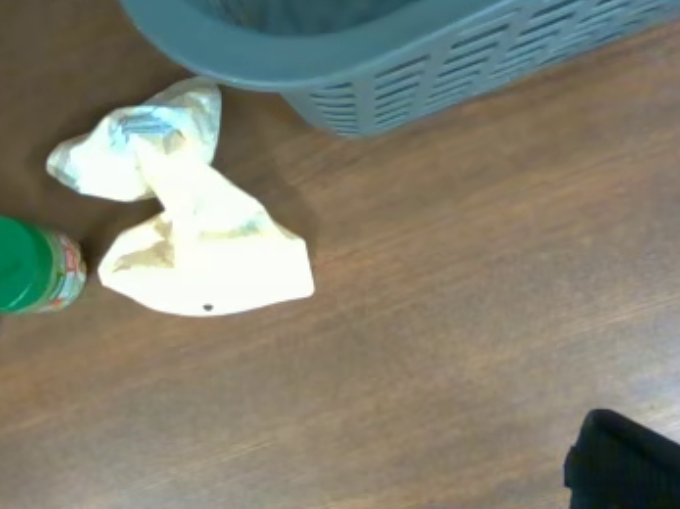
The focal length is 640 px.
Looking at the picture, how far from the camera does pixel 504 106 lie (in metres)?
0.48

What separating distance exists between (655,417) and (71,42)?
518 mm

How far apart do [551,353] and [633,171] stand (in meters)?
0.14

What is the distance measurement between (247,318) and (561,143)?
0.26m

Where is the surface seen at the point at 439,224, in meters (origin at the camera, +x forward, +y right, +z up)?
(0.472, 0.069, 0.022)

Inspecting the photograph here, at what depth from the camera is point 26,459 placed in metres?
0.48

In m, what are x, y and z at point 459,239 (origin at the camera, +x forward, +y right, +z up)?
(0.470, 0.082, 0.011)

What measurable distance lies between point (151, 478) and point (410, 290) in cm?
23.8

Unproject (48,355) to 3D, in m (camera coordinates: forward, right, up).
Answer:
(0.482, -0.233, -0.081)

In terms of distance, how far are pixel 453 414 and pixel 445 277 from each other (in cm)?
9.5

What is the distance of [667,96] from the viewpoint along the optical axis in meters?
0.47

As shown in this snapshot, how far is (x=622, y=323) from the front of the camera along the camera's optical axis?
0.46 metres

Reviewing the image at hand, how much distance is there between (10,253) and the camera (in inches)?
15.89

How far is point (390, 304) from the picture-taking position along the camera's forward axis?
18.47 inches

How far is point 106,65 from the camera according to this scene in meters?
0.50

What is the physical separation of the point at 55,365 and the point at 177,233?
165 millimetres

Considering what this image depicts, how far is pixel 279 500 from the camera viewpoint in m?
0.46

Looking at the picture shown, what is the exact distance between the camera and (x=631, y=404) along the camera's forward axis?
453mm

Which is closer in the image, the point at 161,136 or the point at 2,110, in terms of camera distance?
the point at 161,136

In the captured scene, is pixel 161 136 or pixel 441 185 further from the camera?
pixel 441 185
